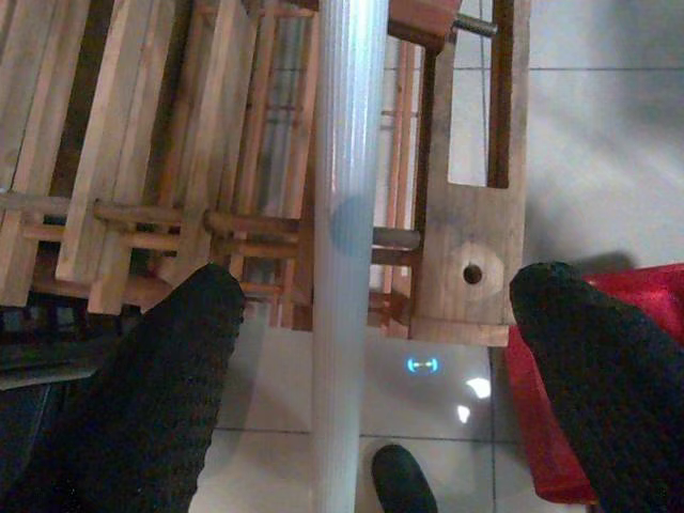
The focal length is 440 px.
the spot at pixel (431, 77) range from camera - 18 cm
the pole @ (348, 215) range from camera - 14 cm
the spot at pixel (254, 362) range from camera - 63 cm
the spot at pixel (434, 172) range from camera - 18 cm
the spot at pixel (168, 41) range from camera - 21 cm
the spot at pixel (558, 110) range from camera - 68 cm
